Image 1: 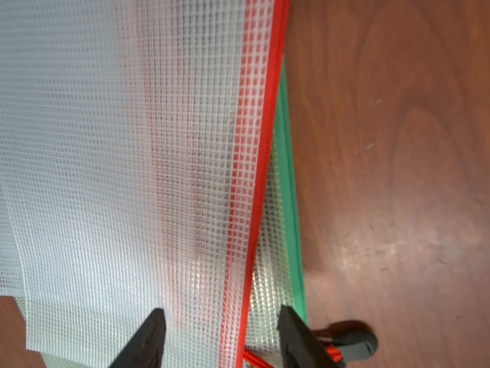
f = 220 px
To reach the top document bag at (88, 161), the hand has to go left.
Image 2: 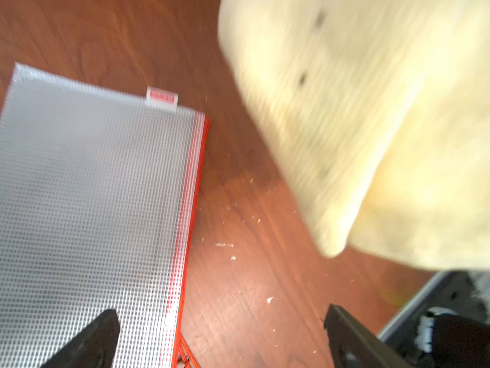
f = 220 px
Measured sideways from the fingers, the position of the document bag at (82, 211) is 0.125 m left.
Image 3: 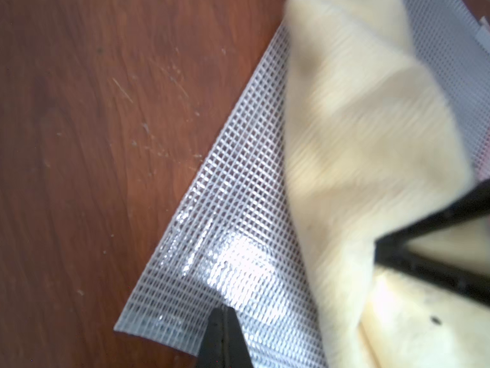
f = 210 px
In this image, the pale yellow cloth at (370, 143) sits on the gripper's right.
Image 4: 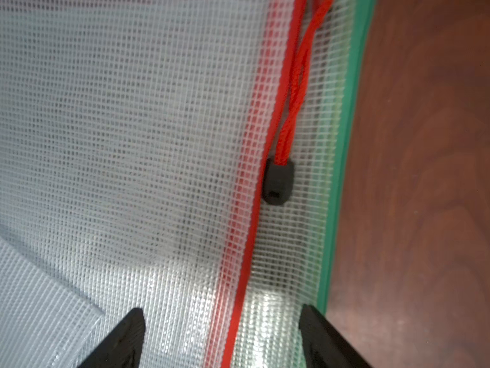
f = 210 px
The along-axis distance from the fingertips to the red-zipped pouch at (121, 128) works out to 0.059 m.
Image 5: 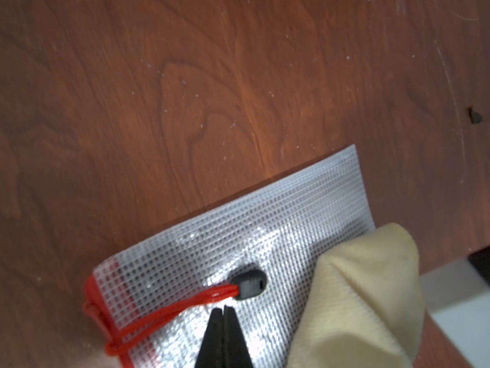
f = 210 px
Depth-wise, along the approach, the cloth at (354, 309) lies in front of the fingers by 0.015 m.
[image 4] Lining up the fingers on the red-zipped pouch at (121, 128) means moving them 0.058 m left and 0.063 m up.
